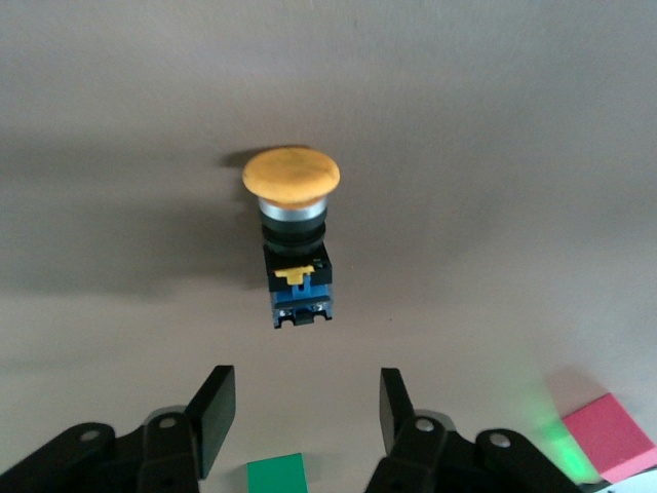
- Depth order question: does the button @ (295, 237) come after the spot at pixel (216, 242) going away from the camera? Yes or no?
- no
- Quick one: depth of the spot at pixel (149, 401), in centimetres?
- From where the picture was taken, the spot at pixel (149, 401) is about 25.6 centimetres away.
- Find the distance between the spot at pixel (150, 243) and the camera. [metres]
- The spot at pixel (150, 243) is at a depth of 0.185 metres.
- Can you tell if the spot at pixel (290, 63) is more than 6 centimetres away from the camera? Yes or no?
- yes
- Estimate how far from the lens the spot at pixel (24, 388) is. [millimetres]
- In camera coordinates, the spot at pixel (24, 388) has a depth of 225 millimetres.
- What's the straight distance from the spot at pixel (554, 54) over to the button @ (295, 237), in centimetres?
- The straight-line distance between the spot at pixel (554, 54) and the button @ (295, 237) is 13.7 centimetres.
